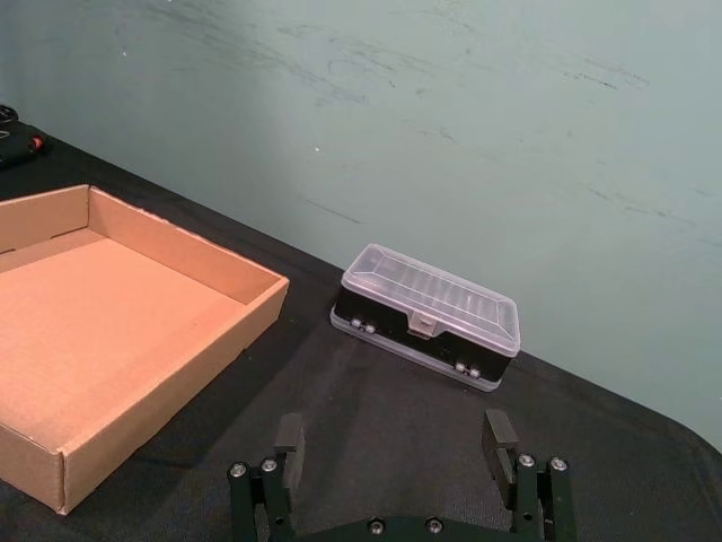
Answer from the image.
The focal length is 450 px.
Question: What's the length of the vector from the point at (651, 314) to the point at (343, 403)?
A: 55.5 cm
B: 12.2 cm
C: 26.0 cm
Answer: A

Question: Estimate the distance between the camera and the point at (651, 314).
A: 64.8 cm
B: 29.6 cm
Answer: A

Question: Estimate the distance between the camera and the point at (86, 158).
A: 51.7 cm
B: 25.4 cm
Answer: A

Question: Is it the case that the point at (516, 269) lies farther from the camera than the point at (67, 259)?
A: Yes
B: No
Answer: A

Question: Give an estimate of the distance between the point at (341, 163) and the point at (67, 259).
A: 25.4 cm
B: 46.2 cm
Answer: B

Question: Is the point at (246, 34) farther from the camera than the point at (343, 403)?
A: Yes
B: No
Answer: A

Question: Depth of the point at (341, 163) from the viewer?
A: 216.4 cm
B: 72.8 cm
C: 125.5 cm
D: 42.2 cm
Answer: B

